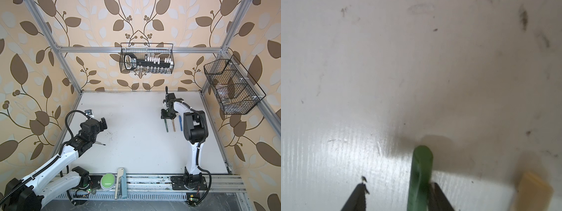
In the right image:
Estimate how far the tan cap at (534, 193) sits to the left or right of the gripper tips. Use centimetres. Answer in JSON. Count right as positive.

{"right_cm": 7.3}

